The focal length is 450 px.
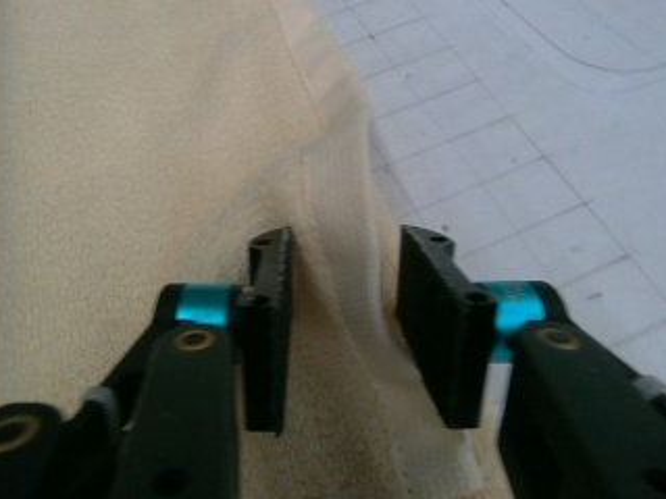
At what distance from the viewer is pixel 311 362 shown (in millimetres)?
102

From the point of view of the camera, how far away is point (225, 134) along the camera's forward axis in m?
0.16

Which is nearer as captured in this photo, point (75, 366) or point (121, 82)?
point (75, 366)

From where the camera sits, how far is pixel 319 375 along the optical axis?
0.10 m

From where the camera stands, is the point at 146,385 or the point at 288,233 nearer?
the point at 146,385

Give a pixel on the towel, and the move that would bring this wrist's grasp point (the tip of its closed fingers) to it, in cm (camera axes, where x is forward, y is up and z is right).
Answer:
(69, 156), offset (4.3, 4.0, -9.5)

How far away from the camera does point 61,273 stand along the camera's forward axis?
0.445ft

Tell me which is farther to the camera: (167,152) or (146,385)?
(167,152)

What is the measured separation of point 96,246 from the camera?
5.16 inches

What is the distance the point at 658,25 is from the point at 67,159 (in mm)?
221

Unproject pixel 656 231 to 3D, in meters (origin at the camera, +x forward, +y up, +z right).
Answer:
(0.137, 0.005, 0.093)

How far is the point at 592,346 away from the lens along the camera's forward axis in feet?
0.23

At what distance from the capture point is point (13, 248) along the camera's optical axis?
140mm

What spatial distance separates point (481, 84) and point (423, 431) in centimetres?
12.4

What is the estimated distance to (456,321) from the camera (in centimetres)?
7.7

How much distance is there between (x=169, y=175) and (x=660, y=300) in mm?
150

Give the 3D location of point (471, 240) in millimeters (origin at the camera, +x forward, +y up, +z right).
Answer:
(137, 3, 40)

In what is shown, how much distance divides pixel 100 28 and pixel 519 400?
0.21 meters
